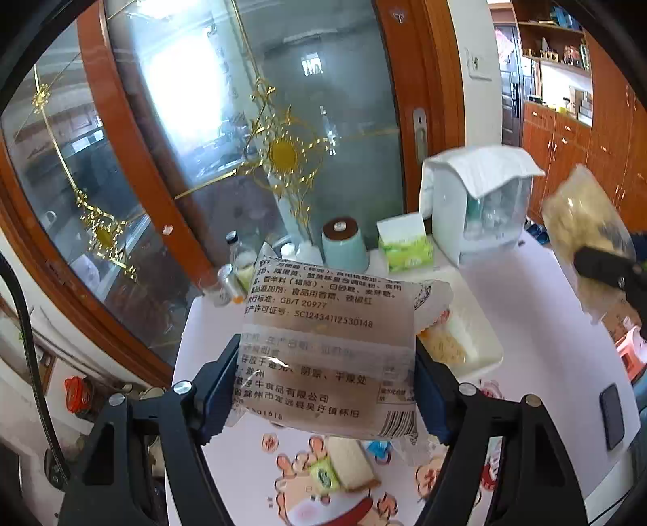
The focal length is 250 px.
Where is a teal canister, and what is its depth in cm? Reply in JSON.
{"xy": [344, 243], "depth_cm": 57.5}
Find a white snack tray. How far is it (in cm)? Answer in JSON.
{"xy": [485, 352], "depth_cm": 38.6}
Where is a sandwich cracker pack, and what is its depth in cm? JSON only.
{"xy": [348, 469], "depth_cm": 32.2}
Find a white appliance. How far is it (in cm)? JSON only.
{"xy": [473, 206], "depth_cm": 48.0}
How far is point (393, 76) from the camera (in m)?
0.417
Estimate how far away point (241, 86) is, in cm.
40.2
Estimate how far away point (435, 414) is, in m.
0.068
